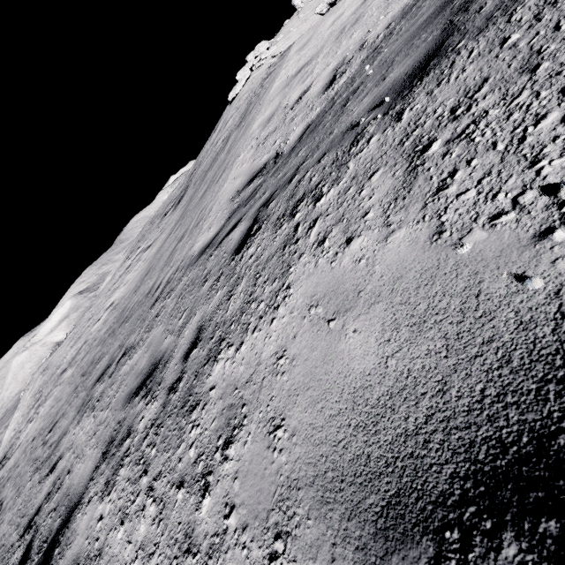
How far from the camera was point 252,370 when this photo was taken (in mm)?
1795

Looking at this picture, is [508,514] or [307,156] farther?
[307,156]

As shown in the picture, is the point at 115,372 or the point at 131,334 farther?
the point at 131,334

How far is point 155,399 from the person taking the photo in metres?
3.00

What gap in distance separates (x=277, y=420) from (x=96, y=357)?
1064 centimetres

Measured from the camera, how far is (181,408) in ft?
7.77

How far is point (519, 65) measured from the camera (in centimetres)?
129

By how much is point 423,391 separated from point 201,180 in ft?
51.9

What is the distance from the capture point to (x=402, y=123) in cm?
185

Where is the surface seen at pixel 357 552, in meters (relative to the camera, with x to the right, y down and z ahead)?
(0.23, 0.82, 0.86)

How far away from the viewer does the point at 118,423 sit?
371 centimetres

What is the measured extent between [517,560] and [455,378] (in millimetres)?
404

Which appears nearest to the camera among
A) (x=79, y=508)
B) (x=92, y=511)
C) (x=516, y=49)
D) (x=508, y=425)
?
(x=508, y=425)

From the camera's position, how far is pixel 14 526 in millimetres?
5250

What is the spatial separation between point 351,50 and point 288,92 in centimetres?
213

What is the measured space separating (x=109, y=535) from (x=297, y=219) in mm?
2995

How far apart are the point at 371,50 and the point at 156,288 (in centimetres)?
699

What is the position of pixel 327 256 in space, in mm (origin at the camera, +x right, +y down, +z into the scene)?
(278, -162, 1763)

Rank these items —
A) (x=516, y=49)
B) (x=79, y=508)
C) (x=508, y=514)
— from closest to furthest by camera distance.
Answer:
(x=508, y=514), (x=516, y=49), (x=79, y=508)

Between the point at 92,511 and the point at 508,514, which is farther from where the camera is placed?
the point at 92,511

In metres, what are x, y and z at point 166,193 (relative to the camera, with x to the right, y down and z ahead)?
(-15.24, -11.65, 37.09)

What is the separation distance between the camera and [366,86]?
331 cm

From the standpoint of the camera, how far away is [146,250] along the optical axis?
63.9ft
